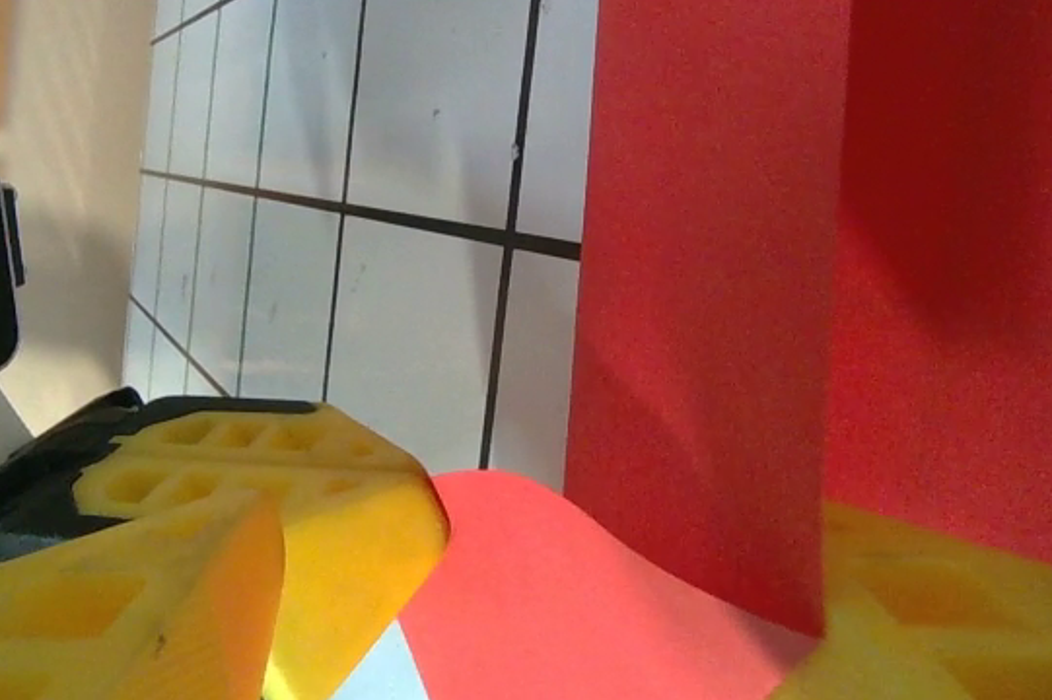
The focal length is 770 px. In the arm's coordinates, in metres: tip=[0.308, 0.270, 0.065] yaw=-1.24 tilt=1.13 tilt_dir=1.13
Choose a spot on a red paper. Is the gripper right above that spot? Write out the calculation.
Red paper: at (965, 343)
Where the gripper would land: (766, 495)
Offset right in the picture ~ 0.033 m
Offset up in the picture ~ 0.022 m
Picture right, in the arm's axes = (cos(yaw), sin(yaw)) = (cos(-1.24), sin(-1.24)) = (0.325, -0.946)
Picture up, in the arm's axes = (-sin(yaw), cos(yaw)) = (0.946, 0.325)
Move = offset right * picture right + offset up * picture up = 0.033 * (0.325, -0.946) + 0.022 * (0.946, 0.325) = (0.032, -0.024) m
New position = tip + move = (0.308, 0.270) + (0.032, -0.024) = (0.340, 0.246) m
Length of the move = sqrt(0.032**2 + (-0.024)**2) = 0.040 m
Lined up (within 0.02 m)? 0.040 >= 0.02, so no
